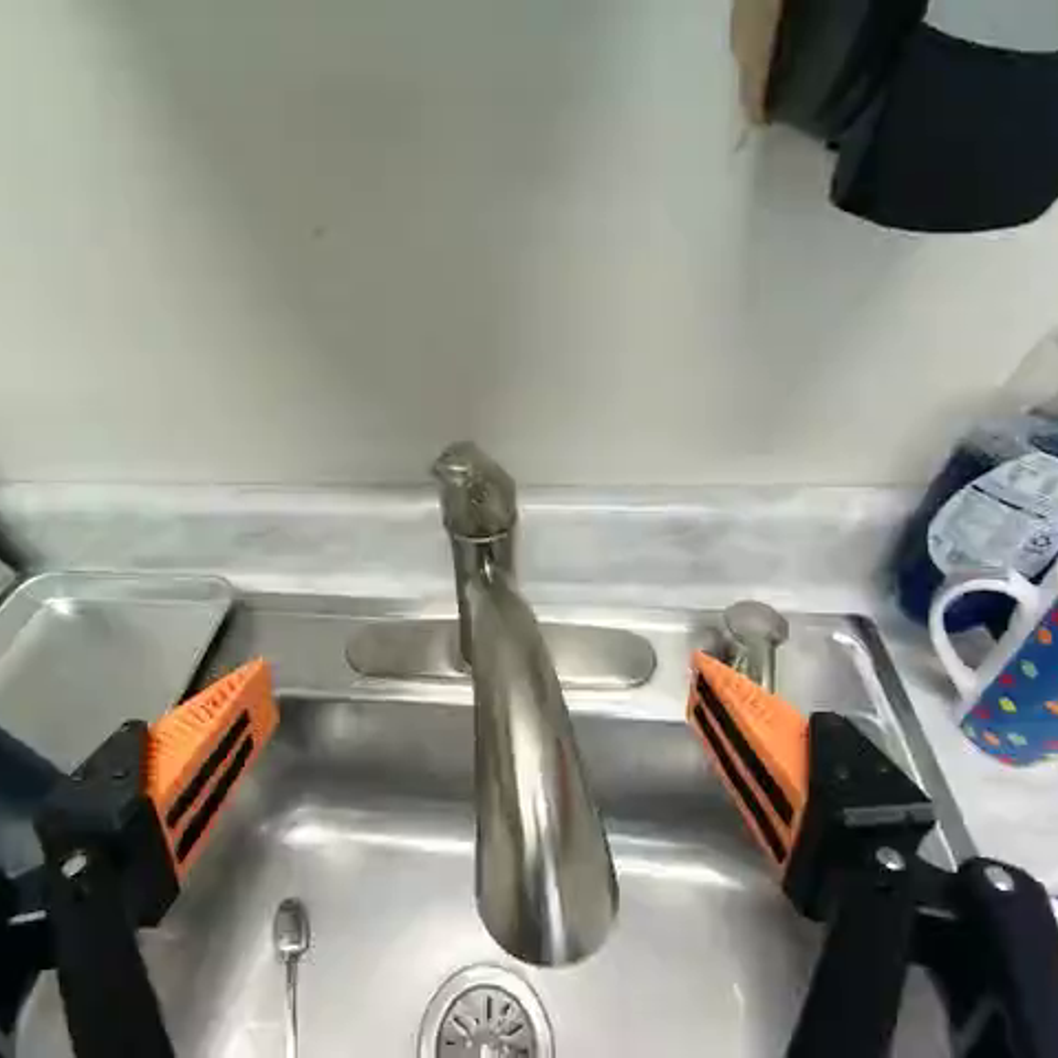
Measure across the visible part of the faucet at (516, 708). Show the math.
Physical size ≈ 23.8 cm
Endpoints: (473, 447), (559, 966)
Apparent size = √((559 − 473)² + (966 − 447)²) = 526 px
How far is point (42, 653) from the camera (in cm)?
50.0
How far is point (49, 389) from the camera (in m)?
0.428
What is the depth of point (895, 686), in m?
0.398
